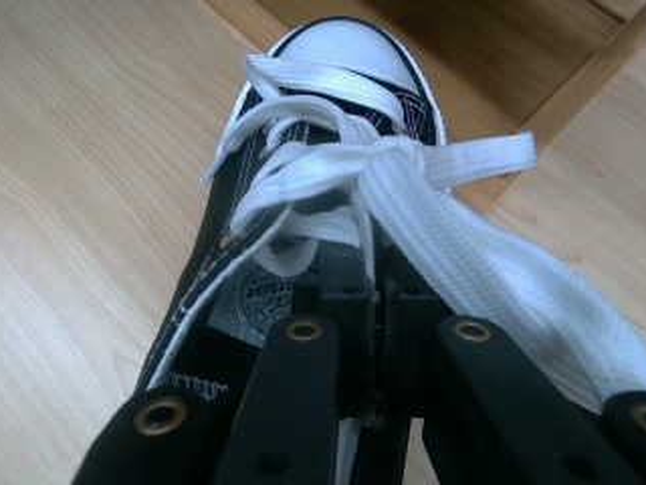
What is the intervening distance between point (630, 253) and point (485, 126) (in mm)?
114

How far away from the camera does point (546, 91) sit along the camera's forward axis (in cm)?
29.3

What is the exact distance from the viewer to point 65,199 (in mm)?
250

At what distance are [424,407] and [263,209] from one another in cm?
5.8

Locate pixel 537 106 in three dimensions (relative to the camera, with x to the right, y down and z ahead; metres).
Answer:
(0.141, -0.089, 0.288)

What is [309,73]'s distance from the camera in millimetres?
152

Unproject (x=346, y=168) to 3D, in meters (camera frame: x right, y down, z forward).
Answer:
(0.005, -0.017, 0.103)

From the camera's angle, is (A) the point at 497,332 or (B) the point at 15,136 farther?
(B) the point at 15,136

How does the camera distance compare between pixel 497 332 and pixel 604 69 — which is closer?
pixel 497 332

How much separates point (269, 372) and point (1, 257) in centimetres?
24.1

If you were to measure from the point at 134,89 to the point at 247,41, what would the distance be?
0.081 meters

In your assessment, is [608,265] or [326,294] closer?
[326,294]

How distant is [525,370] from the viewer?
0.205 feet

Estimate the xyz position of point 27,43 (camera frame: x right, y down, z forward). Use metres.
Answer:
(-0.195, -0.131, 0.285)

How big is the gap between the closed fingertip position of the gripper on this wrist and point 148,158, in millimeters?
196

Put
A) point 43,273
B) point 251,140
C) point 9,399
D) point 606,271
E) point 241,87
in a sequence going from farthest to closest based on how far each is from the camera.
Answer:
1. point 241,87
2. point 606,271
3. point 43,273
4. point 9,399
5. point 251,140

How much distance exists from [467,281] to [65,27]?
325mm

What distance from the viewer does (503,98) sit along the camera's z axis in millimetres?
288

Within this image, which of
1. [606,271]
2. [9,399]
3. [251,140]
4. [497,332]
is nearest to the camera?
[497,332]

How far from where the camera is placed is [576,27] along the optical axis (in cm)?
31.3

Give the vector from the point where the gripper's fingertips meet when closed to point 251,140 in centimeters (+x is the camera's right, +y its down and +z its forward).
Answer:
(-3.4, -4.3, 4.6)

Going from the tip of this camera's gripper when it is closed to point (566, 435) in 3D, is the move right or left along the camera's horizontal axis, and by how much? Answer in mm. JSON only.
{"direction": "right", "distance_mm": 21}

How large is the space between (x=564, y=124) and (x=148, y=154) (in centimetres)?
26.2

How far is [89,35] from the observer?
29.0 centimetres

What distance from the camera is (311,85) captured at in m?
0.152

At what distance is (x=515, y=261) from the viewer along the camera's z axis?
9.1 centimetres

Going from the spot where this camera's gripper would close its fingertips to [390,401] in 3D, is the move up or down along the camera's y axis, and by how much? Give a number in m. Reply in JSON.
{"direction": "down", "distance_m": 0.023}
